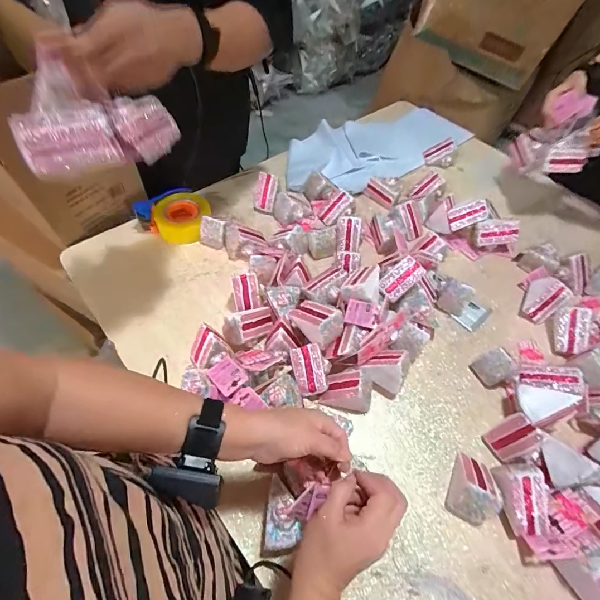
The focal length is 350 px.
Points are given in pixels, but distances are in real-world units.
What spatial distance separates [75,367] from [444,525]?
1.755 feet

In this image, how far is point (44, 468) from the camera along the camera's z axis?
20.3cm

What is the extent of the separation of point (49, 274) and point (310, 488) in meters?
0.831

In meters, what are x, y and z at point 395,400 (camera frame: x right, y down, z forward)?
(0.170, 0.179, 0.618)

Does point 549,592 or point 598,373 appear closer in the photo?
point 549,592

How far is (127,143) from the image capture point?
16.44 inches

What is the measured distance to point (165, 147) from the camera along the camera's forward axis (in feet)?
1.553

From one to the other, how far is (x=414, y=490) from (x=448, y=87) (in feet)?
6.405

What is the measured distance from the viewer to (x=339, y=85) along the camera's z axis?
7.868 feet

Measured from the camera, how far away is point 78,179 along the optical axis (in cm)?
69.7

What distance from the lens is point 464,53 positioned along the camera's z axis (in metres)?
1.638

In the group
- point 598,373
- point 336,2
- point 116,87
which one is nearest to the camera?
point 116,87

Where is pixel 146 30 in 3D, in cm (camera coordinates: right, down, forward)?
(-17.2, -30.2, 38.8)

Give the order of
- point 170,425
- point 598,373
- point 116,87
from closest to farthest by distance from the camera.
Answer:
1. point 170,425
2. point 116,87
3. point 598,373

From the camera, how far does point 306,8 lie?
7.122 ft

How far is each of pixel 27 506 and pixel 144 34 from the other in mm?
458

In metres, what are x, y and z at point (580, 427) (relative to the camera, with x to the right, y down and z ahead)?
(0.478, 0.218, 0.589)

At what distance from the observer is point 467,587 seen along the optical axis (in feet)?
1.546

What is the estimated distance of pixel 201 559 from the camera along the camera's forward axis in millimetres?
342

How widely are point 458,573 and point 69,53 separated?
0.817m

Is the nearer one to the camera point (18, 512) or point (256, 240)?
point (18, 512)

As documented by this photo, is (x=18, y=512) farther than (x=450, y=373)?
No

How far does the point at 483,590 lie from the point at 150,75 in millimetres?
817
